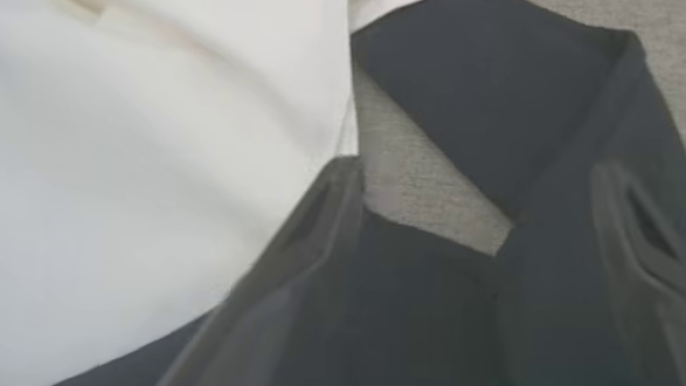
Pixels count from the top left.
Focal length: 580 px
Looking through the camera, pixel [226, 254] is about 19.6 cm away.
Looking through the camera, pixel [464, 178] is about 19.5 cm away.
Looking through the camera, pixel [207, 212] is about 19.8 cm away.
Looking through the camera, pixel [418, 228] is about 19.4 cm away.
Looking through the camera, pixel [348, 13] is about 21.5 cm away.
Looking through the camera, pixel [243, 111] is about 19.8 cm away.
